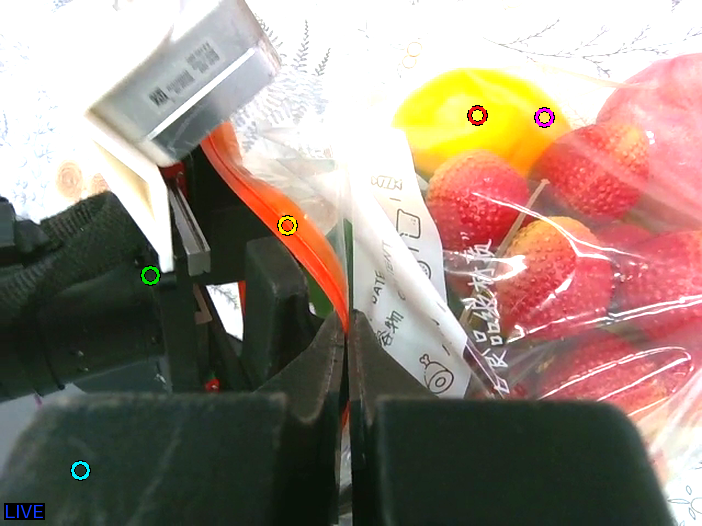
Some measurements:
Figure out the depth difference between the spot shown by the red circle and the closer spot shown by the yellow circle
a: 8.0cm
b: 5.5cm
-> a
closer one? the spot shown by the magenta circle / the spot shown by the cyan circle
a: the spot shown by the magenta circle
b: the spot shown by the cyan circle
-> b
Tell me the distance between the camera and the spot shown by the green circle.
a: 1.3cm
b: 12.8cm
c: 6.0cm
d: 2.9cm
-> b
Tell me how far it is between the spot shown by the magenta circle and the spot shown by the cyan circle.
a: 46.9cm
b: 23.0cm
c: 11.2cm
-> b
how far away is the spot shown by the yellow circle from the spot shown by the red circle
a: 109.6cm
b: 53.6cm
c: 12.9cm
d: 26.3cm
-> c
